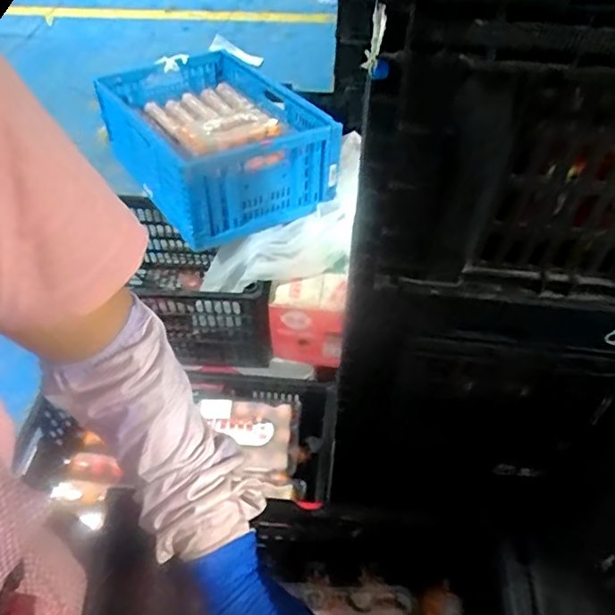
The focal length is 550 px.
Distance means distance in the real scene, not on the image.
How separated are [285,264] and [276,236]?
0.243ft

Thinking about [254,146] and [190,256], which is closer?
[254,146]

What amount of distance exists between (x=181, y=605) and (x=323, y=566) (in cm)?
14.9

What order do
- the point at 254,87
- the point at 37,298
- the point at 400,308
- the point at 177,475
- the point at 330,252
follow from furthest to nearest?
the point at 254,87
the point at 330,252
the point at 177,475
the point at 400,308
the point at 37,298

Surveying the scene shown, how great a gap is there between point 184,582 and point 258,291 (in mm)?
699

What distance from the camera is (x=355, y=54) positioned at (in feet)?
6.37

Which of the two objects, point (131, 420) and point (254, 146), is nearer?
point (131, 420)

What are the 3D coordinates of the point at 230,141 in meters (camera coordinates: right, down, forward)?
(-0.170, -0.364, 1.200)

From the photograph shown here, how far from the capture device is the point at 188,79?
4.931 ft

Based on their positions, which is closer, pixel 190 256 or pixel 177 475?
pixel 177 475

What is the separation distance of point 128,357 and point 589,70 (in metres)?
0.35

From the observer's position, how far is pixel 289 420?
1089 millimetres

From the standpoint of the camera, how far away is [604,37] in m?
0.24

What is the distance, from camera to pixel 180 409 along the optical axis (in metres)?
0.45

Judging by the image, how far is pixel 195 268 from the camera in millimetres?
1528

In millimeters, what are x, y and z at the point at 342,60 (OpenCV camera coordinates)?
(131, -917, 2026)

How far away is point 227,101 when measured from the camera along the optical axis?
1455 millimetres

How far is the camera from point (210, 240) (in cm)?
120.6

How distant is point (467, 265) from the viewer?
361 millimetres

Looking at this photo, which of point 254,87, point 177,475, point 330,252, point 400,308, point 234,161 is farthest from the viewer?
point 254,87

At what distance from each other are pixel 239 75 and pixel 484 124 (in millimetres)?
1311

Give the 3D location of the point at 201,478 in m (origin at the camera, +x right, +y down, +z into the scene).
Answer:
(-0.084, 0.136, 0.433)

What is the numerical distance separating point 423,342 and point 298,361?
3.106 feet
